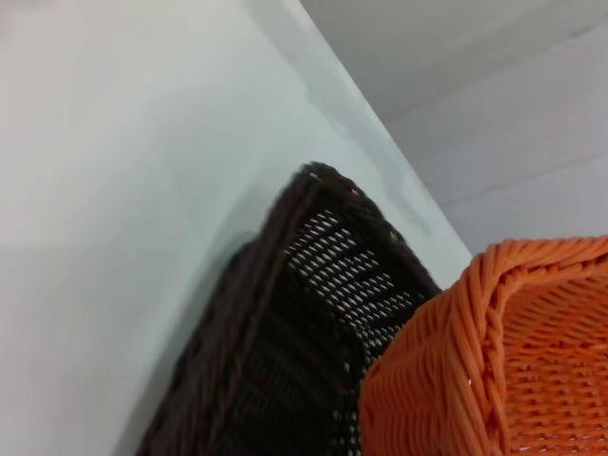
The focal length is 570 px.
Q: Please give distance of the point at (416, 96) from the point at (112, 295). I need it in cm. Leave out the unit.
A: 44.1
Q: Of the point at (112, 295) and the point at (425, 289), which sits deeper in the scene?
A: point at (425, 289)
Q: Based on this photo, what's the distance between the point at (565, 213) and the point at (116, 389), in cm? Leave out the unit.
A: 63.6
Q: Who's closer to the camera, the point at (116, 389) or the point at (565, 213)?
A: point at (116, 389)
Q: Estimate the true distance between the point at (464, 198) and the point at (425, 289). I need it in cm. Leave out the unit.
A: 39.5
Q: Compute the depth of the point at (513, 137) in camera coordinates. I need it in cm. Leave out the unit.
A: 67.3
